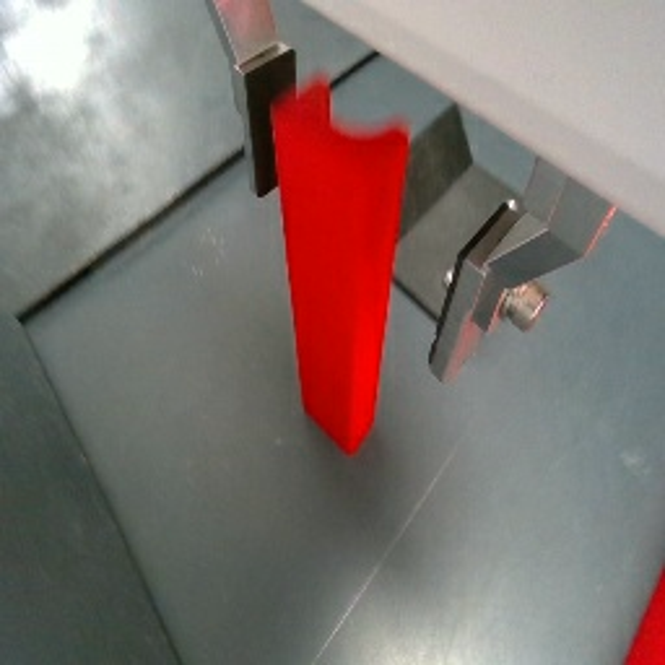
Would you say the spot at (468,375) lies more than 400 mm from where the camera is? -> No.
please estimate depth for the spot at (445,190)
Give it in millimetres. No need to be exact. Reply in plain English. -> Approximately 321 mm.
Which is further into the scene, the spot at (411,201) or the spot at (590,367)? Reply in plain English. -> Looks like the spot at (411,201).
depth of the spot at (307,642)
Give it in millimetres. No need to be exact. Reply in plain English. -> Somewhere near 195 mm.
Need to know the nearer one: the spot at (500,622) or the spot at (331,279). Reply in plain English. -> the spot at (331,279)
